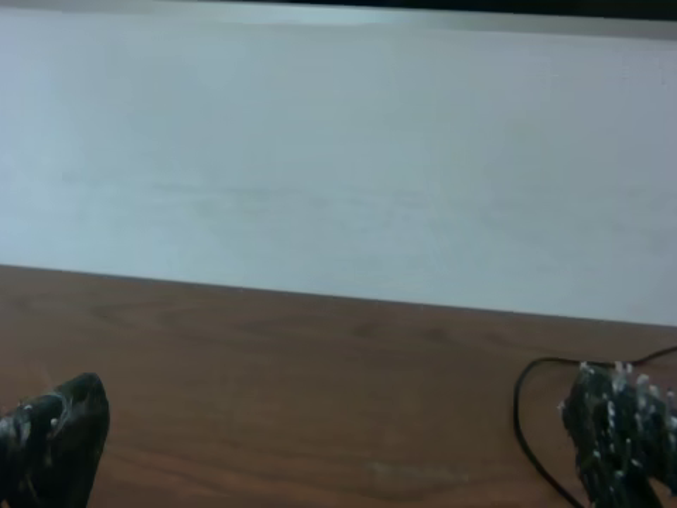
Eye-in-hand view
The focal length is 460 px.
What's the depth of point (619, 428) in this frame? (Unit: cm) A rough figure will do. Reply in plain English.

It's 8cm away.

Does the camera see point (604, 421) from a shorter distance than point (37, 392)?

Yes.

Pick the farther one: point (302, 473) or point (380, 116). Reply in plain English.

That would be point (380, 116).

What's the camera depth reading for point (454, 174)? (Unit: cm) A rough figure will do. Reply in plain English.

Depth: 58cm.

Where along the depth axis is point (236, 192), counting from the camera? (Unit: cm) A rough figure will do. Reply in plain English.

Point (236, 192) sits about 61cm away.

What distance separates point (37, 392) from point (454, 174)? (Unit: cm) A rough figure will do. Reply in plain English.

About 52cm apart.

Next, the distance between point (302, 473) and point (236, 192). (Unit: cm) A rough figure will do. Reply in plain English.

37cm

